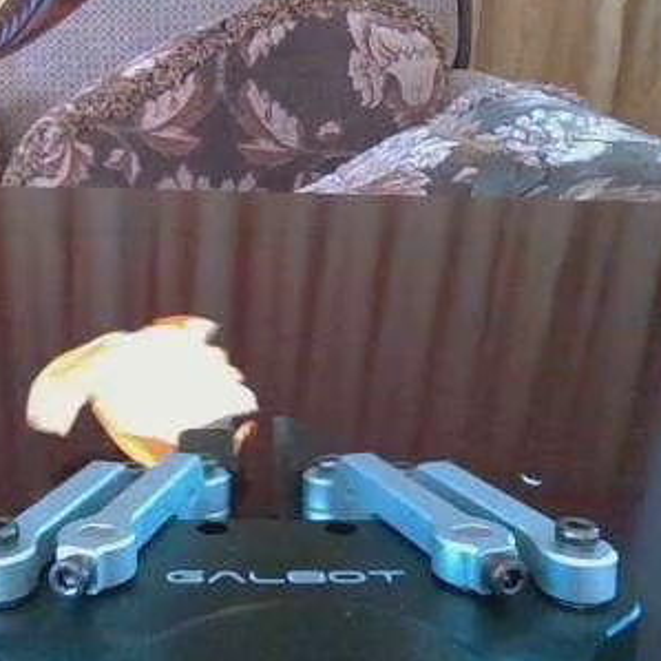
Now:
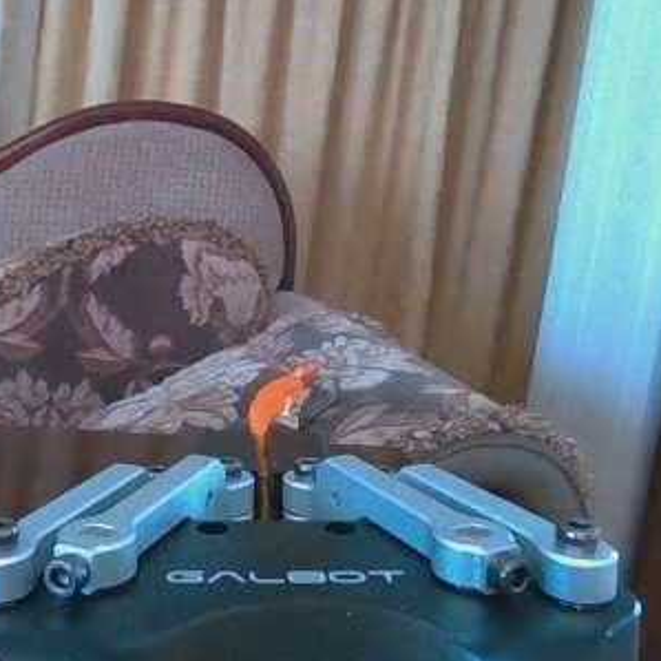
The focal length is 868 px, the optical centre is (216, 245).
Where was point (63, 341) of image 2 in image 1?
[223, 133]
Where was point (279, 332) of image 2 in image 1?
[463, 110]
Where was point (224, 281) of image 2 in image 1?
[397, 56]
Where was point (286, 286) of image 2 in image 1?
[459, 62]
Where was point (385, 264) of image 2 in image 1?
[566, 38]
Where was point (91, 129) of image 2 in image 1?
out of view
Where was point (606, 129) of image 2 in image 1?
out of view
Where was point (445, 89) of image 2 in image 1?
out of view
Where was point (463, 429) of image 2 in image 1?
out of view
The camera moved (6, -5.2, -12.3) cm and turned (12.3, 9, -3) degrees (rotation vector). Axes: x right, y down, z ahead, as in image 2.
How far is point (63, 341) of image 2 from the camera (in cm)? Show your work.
Same point in image 1: (223, 133)
Lens distortion: small
Corrected for the turn = (223, 133) rotated by (-12.3, -9, 3) degrees = (87, 317)
Parallax in x = 87 - 63 = 24 px
Pixels from centre = 87 - 216 = -129 px
Depth = (focal length * move right - pixels from centre * move ahead) / parallax = (868 * 6 - (-129) * (-12.3)) / 24 = (5208 - 1586.7) / 24 = 3621.3 / 24 = 150.9 cm
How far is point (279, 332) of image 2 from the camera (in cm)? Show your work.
Same point in image 1: (463, 110)
Lens distortion: small
Corrected for the turn = (463, 110) rotated by (-12.3, -9, 3) degrees = (321, 308)
Parallax in x = 321 - 279 = 42 px
Pixels from centre = 321 - 216 = 105 px
Depth = (focal length * move right - pixels from centre * move ahead) / parallax = (868 * 6 - 105 * (-12.3)) / 42 = (5208 - (-1291.5)) / 42 = 6499.5 / 42 = 154.8 cm
